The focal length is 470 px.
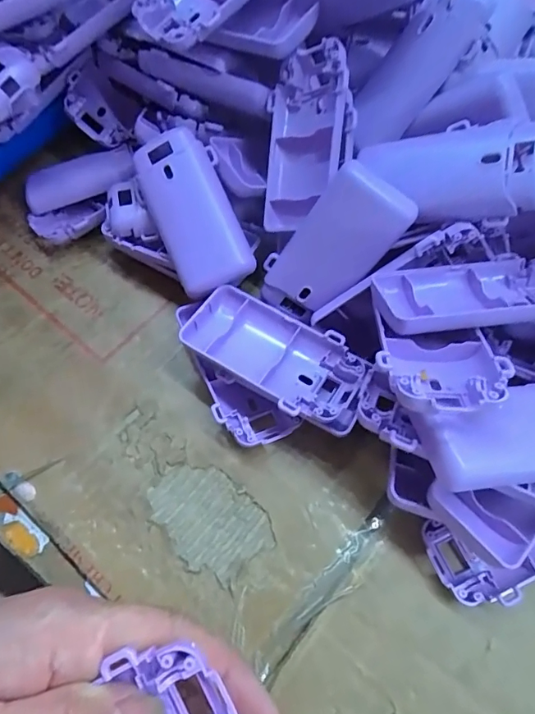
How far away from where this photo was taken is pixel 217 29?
248 mm

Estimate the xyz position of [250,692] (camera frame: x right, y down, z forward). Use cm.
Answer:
(-0.6, 11.2, 15.7)

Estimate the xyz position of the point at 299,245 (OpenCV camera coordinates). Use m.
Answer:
(0.017, -0.061, 0.260)

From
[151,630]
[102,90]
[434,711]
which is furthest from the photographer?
[102,90]

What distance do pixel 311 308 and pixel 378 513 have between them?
0.380 ft

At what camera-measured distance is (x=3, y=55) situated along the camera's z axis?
0.841 ft

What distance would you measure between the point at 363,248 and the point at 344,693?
0.691 ft

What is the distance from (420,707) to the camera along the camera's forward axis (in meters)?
0.212

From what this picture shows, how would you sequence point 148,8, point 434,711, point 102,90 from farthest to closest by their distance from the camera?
point 102,90 → point 148,8 → point 434,711

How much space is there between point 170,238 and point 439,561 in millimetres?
222

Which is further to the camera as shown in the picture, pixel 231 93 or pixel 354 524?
pixel 231 93

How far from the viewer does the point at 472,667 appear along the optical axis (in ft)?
0.719

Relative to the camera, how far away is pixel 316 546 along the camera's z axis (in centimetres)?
24.2

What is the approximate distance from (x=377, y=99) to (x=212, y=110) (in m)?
0.101

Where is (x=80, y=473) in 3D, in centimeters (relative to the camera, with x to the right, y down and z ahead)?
(-10.3, 6.4, 26.0)

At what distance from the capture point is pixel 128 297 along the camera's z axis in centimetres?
31.0

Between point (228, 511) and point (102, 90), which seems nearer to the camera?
point (228, 511)

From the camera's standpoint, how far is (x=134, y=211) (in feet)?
0.948

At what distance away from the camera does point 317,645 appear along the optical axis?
222 millimetres

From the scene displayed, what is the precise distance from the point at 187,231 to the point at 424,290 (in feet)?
0.436

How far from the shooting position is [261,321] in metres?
0.264

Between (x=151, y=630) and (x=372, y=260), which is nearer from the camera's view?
(x=151, y=630)

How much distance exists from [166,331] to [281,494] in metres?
0.121
